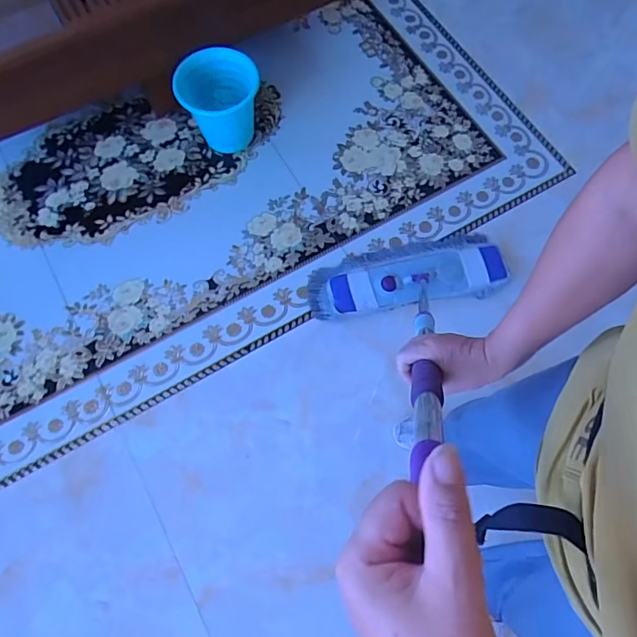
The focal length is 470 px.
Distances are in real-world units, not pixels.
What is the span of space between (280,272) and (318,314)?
0.182 metres

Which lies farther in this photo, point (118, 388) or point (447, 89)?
point (447, 89)

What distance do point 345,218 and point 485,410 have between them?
2.902 feet

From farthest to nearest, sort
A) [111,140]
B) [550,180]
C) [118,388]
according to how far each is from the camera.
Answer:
1. [111,140]
2. [550,180]
3. [118,388]

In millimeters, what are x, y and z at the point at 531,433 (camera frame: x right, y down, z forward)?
(285, 154, 634)

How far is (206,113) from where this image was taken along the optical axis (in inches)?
54.75

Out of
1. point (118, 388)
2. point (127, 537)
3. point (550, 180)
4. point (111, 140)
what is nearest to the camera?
point (127, 537)

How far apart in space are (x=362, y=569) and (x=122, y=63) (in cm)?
170.7

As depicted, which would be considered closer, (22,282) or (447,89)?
(22,282)

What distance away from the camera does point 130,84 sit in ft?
5.315

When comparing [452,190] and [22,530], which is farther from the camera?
[452,190]

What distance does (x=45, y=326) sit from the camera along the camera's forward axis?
4.457 feet

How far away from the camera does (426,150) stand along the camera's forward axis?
152.6cm

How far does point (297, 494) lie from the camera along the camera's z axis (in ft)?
3.959

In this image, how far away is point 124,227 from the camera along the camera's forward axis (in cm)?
146.7

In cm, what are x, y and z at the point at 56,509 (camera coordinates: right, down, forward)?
(-65.6, 47.8, 118.3)

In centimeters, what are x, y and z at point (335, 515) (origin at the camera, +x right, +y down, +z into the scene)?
(4.4, 50.3, 120.8)

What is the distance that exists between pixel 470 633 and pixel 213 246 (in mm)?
1364

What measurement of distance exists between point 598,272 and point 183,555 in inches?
43.76

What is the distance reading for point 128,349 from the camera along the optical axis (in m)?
1.337

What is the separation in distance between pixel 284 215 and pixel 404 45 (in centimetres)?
80.1

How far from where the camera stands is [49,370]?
4.310 ft

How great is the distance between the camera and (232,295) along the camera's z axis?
54.60 inches
